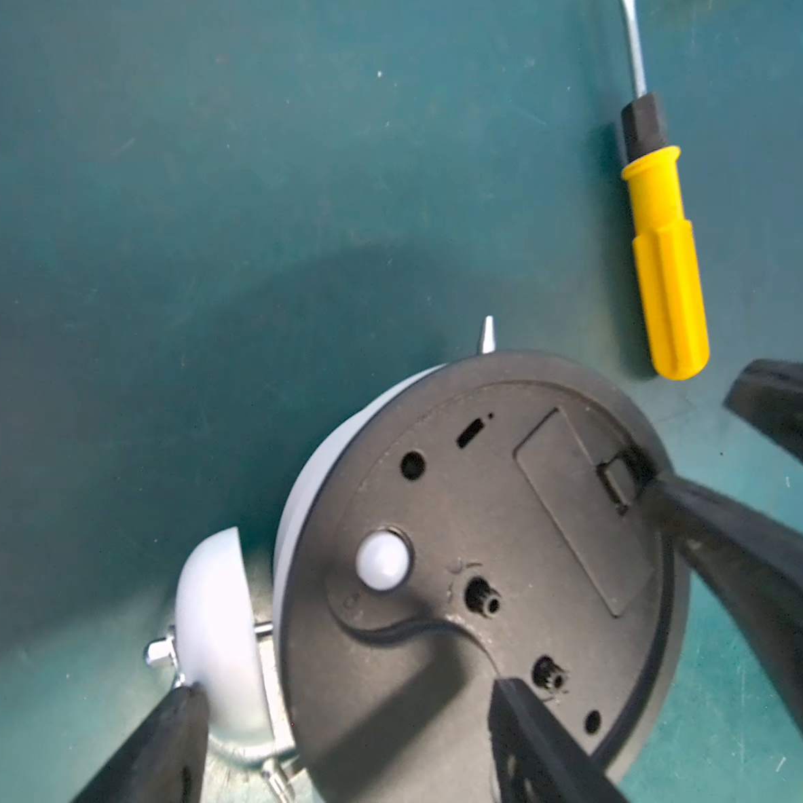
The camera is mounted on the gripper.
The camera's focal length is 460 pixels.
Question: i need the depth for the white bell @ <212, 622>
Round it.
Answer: 4 inches

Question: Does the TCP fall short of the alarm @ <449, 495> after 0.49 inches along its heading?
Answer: Yep

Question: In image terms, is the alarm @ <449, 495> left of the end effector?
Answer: Nope

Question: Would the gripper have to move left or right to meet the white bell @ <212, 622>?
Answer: Left

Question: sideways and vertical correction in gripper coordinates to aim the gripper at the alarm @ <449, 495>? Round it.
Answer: Right: 1 inch and up: 1 inch

